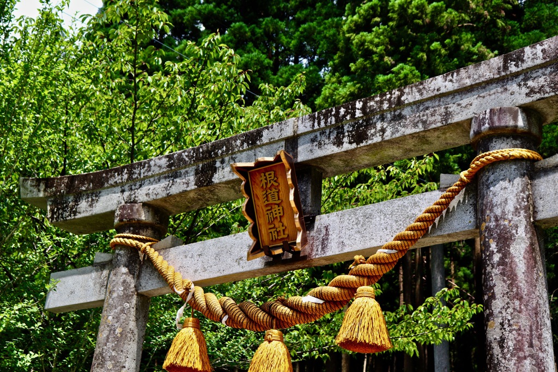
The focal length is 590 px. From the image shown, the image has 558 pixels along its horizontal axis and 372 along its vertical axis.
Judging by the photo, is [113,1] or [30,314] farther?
[113,1]

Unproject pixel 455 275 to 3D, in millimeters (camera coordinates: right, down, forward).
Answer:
(4127, 2086, 13805)

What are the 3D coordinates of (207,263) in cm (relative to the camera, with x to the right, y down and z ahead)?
(-52, 57, 432)

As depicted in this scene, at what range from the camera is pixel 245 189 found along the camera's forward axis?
13.6 ft

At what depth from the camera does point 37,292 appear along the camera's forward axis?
238 inches

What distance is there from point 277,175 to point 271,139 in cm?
34

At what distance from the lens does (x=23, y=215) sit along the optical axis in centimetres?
618

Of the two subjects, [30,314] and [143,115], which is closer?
[30,314]

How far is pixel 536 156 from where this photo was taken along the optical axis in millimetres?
3324

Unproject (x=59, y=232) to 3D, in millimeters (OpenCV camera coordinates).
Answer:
(-2669, 569, 7180)

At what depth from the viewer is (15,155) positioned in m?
6.05

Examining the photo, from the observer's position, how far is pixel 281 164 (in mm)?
3988

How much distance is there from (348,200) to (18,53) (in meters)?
4.94

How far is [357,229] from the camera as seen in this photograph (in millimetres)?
3756

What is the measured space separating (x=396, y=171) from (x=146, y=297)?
5.41m

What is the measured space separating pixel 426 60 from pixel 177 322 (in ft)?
30.6

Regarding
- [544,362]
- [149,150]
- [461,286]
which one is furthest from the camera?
[461,286]

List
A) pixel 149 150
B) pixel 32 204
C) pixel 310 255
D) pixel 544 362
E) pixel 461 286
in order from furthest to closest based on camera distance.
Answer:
pixel 461 286, pixel 149 150, pixel 32 204, pixel 310 255, pixel 544 362

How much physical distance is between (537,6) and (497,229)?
34.6 feet

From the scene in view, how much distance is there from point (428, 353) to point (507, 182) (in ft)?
36.7

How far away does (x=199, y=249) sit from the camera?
441 centimetres

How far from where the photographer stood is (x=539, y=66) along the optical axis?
3332 mm

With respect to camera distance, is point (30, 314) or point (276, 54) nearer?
point (30, 314)
